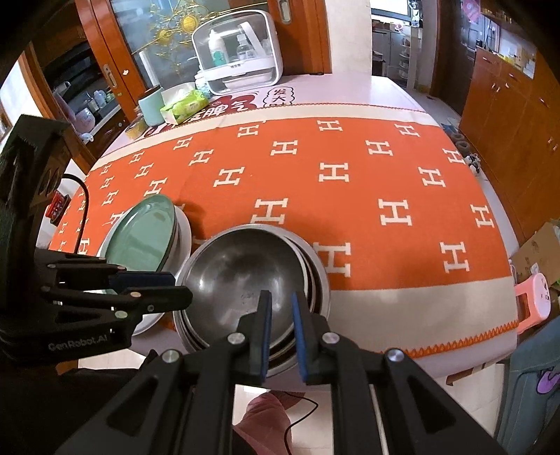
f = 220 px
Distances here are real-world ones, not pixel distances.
range the spot at x=121, y=104 to the spot at x=421, y=257:
1310 millimeters
the spot at x=223, y=198 range from camera:
321 millimeters
farther from camera (the spot at x=109, y=204 vs the spot at x=195, y=396):
the spot at x=109, y=204
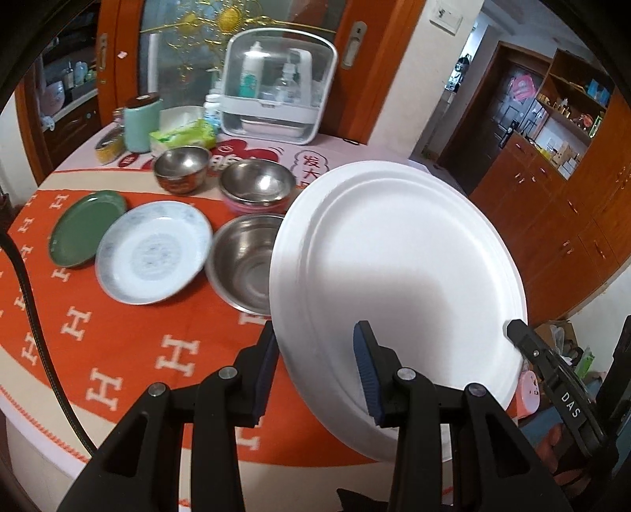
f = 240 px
range the spot at x=513, y=223 to the spot at x=263, y=465:
2051 millimeters
the spot at x=392, y=102 range from camera:
567 millimeters
farther from camera (the spot at x=408, y=238 vs the spot at x=298, y=423):
the spot at x=298, y=423
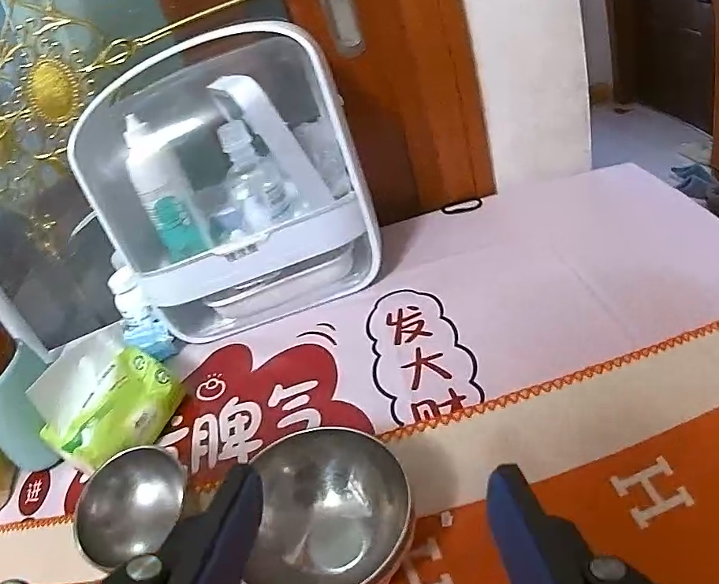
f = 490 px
range the spot at x=616, y=257 to the spot at x=628, y=318:
95 millimeters
the spot at x=678, y=46 range from camera:
2088 millimeters
farther from camera (the spot at x=667, y=356 vs the spot at x=534, y=233):
the spot at x=534, y=233
